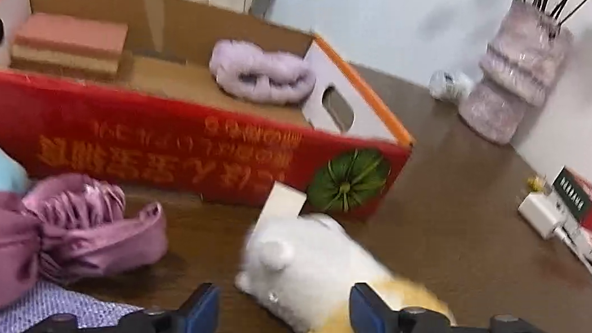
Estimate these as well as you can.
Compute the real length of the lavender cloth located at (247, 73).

4.2 inches.

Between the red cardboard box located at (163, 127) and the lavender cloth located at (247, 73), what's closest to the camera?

The red cardboard box.

